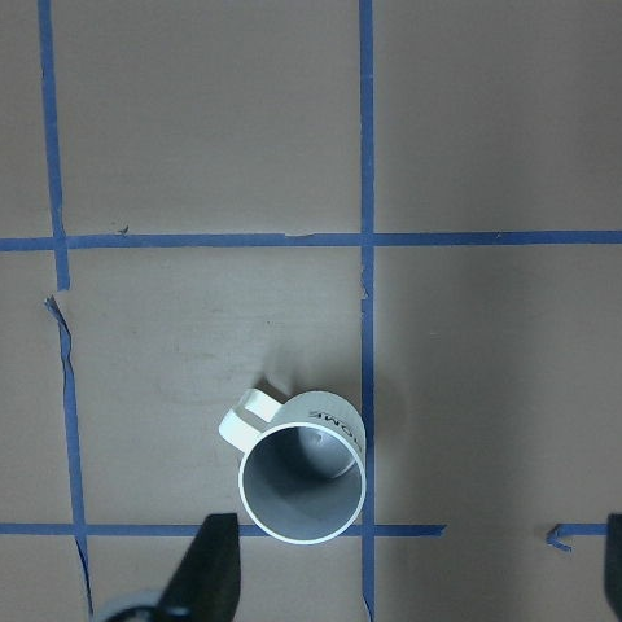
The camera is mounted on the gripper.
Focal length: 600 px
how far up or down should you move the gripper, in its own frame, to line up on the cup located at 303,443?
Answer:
8.2 centimeters down
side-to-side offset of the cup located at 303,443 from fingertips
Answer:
6.7 centimeters left
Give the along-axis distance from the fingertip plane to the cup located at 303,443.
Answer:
roughly 31.7 centimeters
